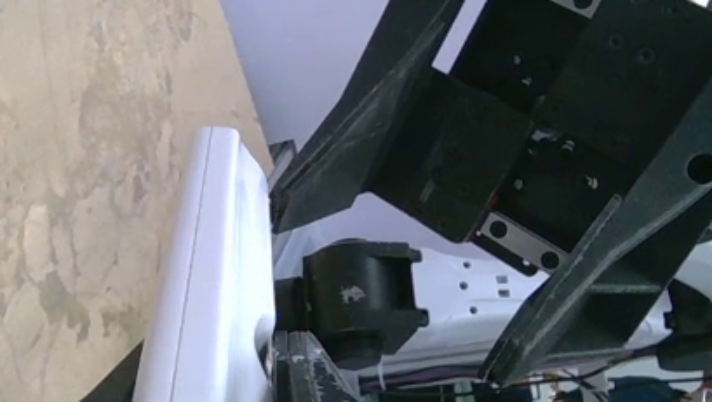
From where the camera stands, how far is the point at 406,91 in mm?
245

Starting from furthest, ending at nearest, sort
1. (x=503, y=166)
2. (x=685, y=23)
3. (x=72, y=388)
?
(x=72, y=388) → (x=503, y=166) → (x=685, y=23)

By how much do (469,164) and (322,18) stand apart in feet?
1.772

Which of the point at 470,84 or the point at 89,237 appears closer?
the point at 470,84

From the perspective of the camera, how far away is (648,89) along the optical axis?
0.780 ft

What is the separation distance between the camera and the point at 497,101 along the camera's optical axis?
25.7cm

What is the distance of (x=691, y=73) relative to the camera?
0.232 meters

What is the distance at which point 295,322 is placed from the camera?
21.42 inches

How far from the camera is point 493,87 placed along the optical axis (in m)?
0.267

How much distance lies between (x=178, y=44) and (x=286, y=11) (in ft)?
0.592

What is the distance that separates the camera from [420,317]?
53.1cm

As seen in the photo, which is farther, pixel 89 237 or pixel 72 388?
pixel 89 237

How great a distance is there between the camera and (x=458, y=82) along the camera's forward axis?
260 mm

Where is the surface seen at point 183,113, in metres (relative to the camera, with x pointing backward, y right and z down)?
(-0.600, -0.141, -0.071)

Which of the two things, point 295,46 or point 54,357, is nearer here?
point 54,357

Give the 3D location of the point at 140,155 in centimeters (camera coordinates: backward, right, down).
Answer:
(-51.7, -15.3, -3.2)

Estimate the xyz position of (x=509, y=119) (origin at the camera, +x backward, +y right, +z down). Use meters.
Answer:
(-0.255, 0.050, -0.027)

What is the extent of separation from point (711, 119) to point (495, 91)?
0.074 meters

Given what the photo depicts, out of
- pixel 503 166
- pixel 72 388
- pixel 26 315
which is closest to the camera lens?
pixel 503 166

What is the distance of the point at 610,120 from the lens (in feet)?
0.797

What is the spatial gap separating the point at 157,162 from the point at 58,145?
0.396ft

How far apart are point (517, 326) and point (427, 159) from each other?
92mm

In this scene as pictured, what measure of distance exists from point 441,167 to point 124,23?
0.354 m
